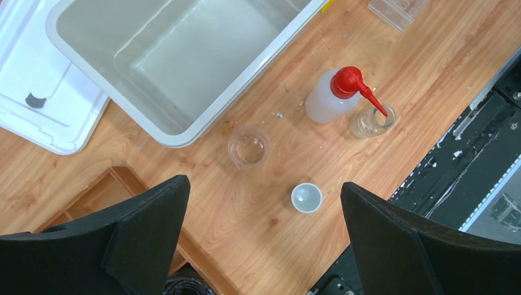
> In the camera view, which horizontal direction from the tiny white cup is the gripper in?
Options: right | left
left
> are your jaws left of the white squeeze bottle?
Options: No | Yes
Yes
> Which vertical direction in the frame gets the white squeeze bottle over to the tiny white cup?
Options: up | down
down
